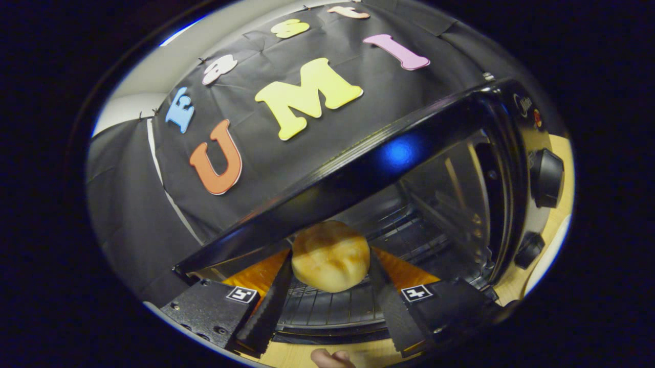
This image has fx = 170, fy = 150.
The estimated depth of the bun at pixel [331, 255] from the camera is 5 inches.
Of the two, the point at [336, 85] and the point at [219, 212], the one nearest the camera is the point at [336, 85].
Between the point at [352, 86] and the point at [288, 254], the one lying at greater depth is the point at [352, 86].
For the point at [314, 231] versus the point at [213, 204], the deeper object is the point at [213, 204].
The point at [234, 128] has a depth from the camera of 22 inches.
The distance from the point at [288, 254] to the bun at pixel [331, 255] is 2 inches.
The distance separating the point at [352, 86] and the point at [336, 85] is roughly 2 inches.
